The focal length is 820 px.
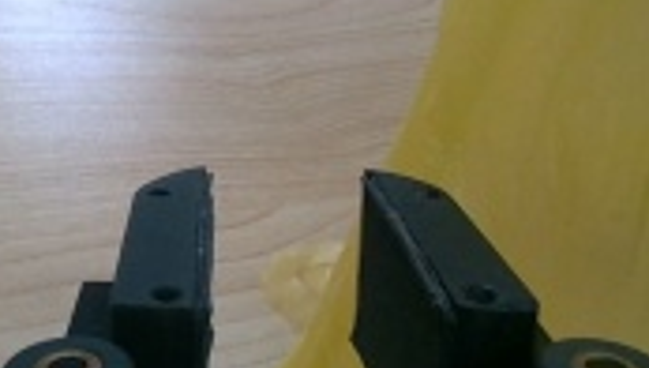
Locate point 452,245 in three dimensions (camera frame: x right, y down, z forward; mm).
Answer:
(13, 7, 90)

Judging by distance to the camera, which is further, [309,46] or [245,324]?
[309,46]

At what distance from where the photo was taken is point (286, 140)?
0.23 metres

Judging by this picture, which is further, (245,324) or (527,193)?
(245,324)

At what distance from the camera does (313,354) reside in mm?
163

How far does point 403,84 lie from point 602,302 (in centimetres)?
13.5

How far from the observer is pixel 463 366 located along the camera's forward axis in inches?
3.10

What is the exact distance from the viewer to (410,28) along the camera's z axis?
11.49 inches

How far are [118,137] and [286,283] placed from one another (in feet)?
0.20

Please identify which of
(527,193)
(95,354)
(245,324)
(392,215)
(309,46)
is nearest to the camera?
(95,354)

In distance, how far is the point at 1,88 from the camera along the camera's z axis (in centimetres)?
21.2

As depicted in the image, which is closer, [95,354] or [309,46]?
[95,354]

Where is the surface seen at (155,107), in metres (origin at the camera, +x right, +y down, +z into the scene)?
(-0.047, -0.022, 0.224)

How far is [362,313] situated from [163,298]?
0.04 m

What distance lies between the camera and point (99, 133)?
0.691 ft

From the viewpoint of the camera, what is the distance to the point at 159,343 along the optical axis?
7.5 cm

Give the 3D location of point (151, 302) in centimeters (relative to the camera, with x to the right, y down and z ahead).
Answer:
(-1.6, 1.1, 7.5)

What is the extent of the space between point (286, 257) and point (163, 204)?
10.6 centimetres

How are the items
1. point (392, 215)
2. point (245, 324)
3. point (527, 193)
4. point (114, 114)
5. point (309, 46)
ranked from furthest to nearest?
1. point (309, 46)
2. point (114, 114)
3. point (245, 324)
4. point (527, 193)
5. point (392, 215)

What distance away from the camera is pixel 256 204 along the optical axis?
0.21 metres

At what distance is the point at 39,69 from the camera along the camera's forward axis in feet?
0.72

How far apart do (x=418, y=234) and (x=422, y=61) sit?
193 mm

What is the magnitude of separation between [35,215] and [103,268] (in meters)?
0.02
